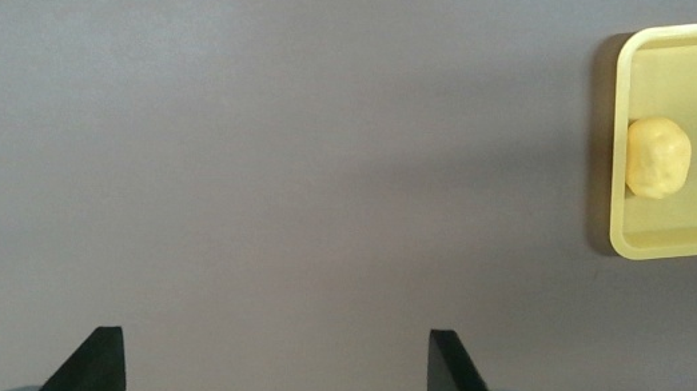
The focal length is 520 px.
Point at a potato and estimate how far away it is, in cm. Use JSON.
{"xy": [658, 156], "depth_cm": 55.2}
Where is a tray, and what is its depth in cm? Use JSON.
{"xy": [680, 235], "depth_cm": 59.7}
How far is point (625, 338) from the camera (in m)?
0.624
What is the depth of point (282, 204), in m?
0.595
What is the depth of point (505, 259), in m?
0.606
